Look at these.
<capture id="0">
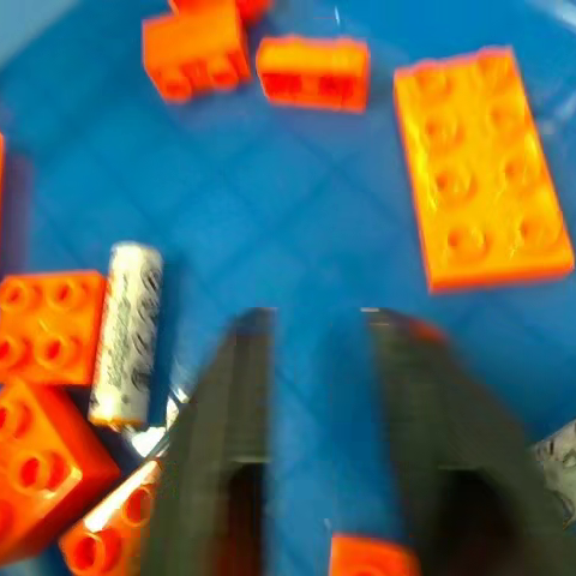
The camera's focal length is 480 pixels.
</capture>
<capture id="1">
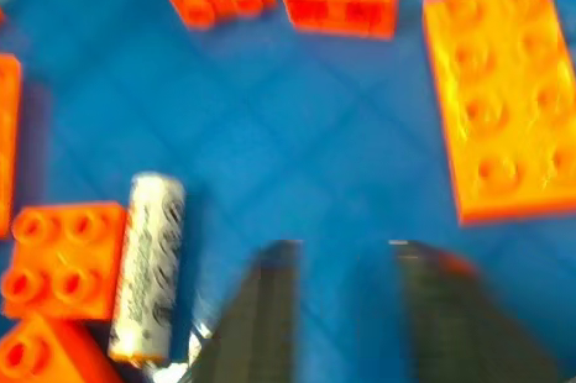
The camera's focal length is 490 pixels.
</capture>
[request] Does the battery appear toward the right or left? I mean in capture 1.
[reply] Left
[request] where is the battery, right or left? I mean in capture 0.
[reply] Left
